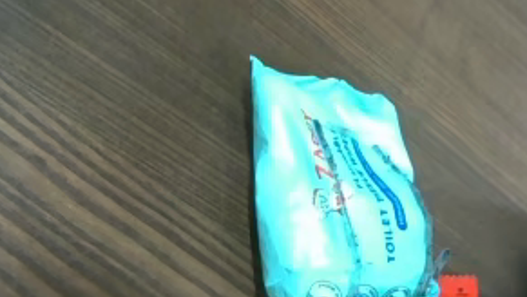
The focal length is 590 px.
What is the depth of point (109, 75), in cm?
22.6
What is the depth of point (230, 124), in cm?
24.7
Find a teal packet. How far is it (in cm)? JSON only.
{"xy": [344, 221], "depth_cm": 20.8}
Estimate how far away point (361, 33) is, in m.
0.318
